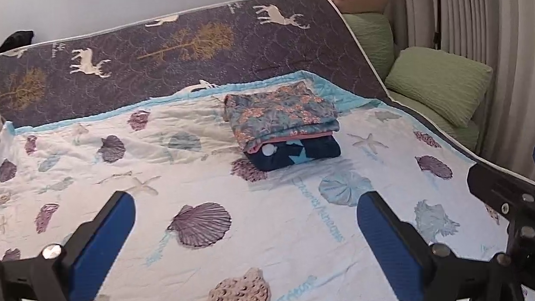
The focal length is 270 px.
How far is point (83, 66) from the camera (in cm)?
111.5
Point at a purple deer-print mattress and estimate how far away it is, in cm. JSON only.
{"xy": [169, 53], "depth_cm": 116.3}
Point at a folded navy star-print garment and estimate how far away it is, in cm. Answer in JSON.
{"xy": [295, 152], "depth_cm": 55.5}
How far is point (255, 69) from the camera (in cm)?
112.3
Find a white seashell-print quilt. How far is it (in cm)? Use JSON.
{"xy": [212, 262], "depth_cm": 35.0}
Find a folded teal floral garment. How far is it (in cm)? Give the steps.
Pixel: (282, 114)
Opposite edges: (230, 126), (328, 100)
Apparent size = sqrt((328 - 230)^2 + (126 - 100)^2) = 101 px
Actual size: about 22.5 cm
Depth = focal length * actual size / apparent size = 270 * 22.5 / 101 = 60.1 cm
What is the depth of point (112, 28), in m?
1.227
